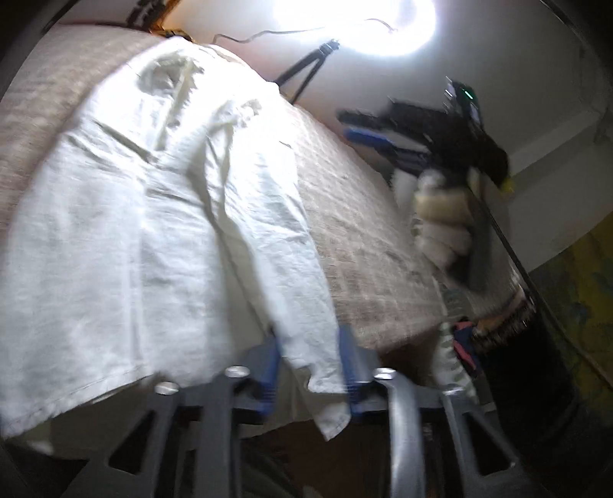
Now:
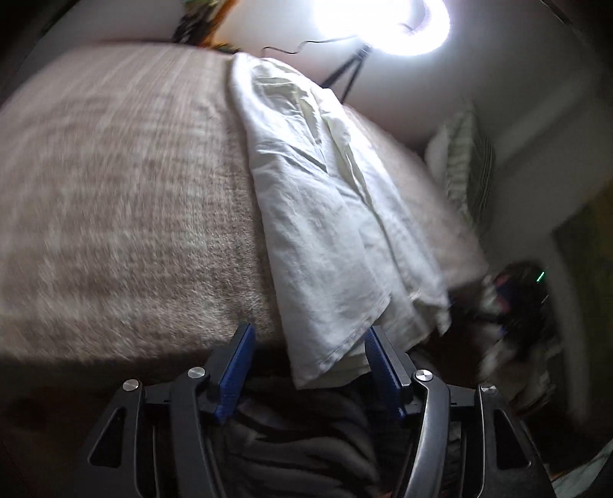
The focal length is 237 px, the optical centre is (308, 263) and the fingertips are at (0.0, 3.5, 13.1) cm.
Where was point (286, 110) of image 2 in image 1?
[159, 90]
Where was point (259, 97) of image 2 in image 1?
[141, 77]
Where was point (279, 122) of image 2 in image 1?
[127, 101]
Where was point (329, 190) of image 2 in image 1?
[112, 186]
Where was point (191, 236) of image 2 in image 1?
out of view
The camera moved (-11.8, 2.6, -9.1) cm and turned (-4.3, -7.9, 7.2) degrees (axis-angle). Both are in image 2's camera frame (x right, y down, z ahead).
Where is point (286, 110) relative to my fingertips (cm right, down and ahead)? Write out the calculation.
Match in image 1: (159, 90)
Lens distortion: too large to triangulate
Depth by eye ~ 24.6 cm
Right of the camera ~ -2.6 cm
Down from the camera ~ -18.8 cm
Offset = (right, down, depth) - fingertips = (-2.6, -18.8, 24.6) - (0.0, 3.5, 13.1) = (-2.6, -22.3, 11.5) cm
Between the fingers? no
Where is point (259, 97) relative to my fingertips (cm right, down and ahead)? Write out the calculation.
Match in image 1: (141, 77)
Lens distortion: too large to triangulate
Depth by eye ~ 22.8 cm
Right of the camera ~ -5.8 cm
Down from the camera ~ -19.8 cm
Offset = (right, down, depth) - fingertips = (-5.8, -19.8, 22.8) - (0.0, 3.5, 13.1) = (-5.8, -23.3, 9.7) cm
Between the fingers? no
